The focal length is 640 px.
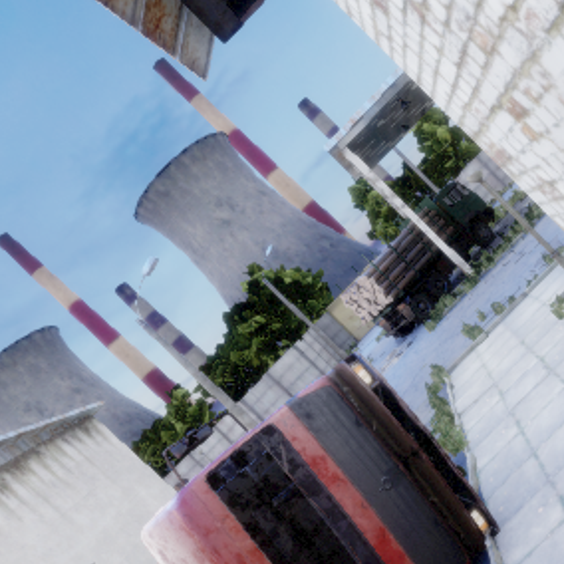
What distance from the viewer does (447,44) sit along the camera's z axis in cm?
584

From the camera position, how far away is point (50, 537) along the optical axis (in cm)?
2331

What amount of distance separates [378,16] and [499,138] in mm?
1961

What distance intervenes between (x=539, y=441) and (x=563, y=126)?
523 centimetres

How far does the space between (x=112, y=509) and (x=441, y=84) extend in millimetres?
23674

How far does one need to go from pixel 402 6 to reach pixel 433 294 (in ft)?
77.1

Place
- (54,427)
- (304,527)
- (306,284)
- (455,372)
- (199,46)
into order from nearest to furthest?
(199,46) < (304,527) < (455,372) < (54,427) < (306,284)

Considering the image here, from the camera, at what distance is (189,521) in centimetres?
692

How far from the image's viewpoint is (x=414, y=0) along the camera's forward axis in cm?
565

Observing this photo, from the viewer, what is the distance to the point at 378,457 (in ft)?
24.1

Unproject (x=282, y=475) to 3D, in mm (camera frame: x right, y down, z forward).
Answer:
(81, 2408, 7978)

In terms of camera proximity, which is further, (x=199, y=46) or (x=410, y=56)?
(x=410, y=56)

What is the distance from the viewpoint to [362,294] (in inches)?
1138

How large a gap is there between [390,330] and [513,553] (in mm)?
23151

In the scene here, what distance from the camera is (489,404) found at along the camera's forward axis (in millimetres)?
11667

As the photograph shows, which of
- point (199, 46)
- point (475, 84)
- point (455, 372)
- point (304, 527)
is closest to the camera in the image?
point (199, 46)

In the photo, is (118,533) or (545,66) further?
(118,533)

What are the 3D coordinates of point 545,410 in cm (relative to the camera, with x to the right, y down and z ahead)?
(408, 198, 917)

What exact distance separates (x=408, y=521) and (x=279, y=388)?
39.6 m

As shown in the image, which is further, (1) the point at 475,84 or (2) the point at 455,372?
(2) the point at 455,372

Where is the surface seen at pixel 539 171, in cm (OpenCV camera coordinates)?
(293, -125, 679)

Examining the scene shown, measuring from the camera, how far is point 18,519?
908 inches

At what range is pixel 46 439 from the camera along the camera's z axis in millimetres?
27294
